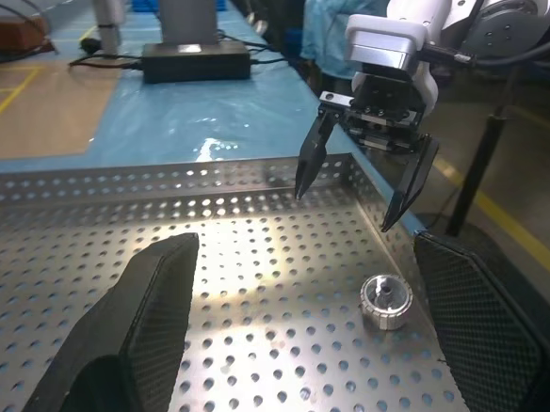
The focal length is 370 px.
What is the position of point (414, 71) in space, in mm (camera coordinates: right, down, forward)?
(98, -95, 263)

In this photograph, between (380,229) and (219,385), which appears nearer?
(219,385)

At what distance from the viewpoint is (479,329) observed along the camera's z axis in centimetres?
7.4

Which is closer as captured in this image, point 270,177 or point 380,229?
point 380,229

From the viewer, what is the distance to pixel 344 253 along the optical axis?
33.4 centimetres

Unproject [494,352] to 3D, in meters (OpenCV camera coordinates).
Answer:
(0.041, 0.028, 0.070)

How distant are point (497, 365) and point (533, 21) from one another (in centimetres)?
32.5

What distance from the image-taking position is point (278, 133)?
544 millimetres

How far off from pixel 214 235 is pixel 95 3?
2.188ft

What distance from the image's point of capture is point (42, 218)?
1.221 ft

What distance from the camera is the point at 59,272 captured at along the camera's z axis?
31.4 cm

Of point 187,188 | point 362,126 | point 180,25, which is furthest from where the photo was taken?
point 180,25

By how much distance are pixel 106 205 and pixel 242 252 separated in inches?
6.48

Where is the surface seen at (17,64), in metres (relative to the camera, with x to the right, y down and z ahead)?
(-0.582, -0.321, 0.820)

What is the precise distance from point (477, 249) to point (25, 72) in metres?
0.944

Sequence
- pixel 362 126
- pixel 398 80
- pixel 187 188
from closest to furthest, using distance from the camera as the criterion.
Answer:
1. pixel 398 80
2. pixel 362 126
3. pixel 187 188

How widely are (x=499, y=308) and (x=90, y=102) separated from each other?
710 mm

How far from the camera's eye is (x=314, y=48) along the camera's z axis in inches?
48.33

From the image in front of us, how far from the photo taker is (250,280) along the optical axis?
0.309 meters

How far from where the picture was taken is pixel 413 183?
30.4 centimetres

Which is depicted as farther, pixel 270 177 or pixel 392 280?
pixel 270 177

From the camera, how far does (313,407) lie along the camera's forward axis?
22.6 cm

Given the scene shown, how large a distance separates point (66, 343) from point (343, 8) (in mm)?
1228
